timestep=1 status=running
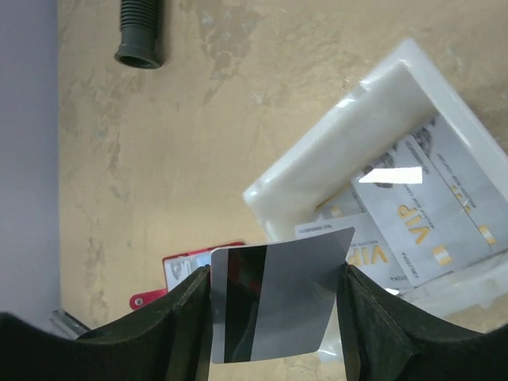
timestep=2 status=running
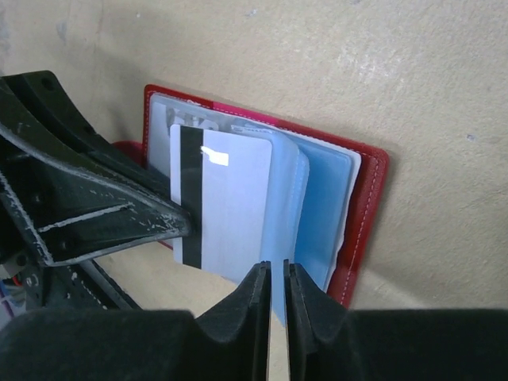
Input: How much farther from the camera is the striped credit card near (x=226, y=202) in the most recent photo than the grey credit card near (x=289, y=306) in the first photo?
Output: 5.2cm
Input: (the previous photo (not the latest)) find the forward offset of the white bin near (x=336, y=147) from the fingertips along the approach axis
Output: 8.3cm
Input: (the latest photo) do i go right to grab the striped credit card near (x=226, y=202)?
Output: no
